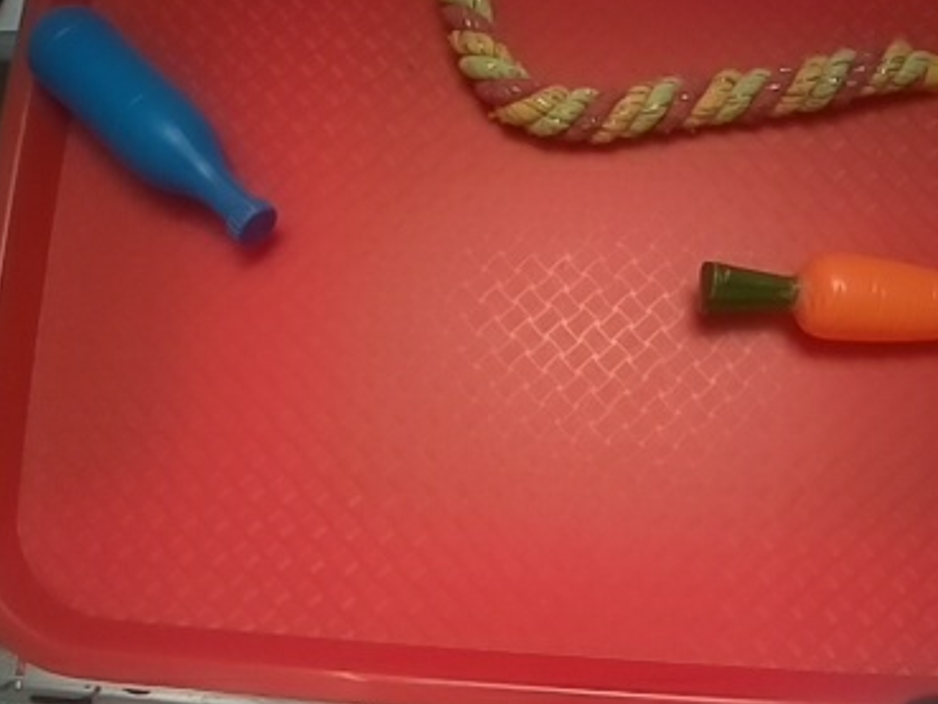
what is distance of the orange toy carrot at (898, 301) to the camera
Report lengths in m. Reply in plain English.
Seen from the camera, the orange toy carrot at (898, 301) lies at a depth of 0.285 m.

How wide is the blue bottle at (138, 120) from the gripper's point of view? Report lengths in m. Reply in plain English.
A gripper closing on the blue bottle at (138, 120) needs an opening of about 0.033 m.

